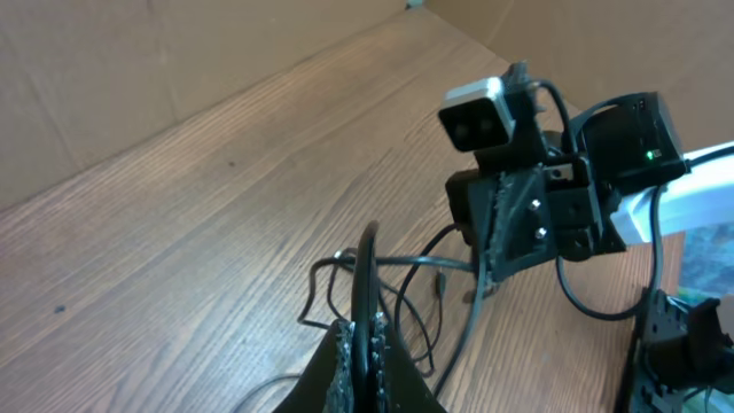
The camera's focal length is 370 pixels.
Prompt: How far away from the viewer does point (412,379) sit?
Response: about 64 millimeters

Prompt: How much larger is the depth of point (574,286) than that of point (590,207)?
Response: about 351 millimeters

Prompt: I need to know if point (481,197) is closer than 100 millimeters to the camera. True or false?
Response: false

Prompt: Okay, point (618,271) versus point (187,390): which one's closer to the camera?
Response: point (187,390)

